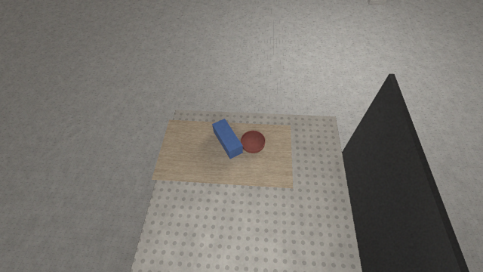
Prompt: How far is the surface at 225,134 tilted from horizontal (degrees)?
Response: 0°.

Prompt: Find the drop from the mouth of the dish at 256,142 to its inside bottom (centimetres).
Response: 1.6 centimeters.

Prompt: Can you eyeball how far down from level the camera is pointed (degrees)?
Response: 56°.

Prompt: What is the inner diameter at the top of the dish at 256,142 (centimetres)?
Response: 10.2 centimeters.

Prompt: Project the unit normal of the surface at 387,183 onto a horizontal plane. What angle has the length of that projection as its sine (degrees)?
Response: 90°.

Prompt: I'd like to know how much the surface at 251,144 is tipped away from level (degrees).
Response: 0°.

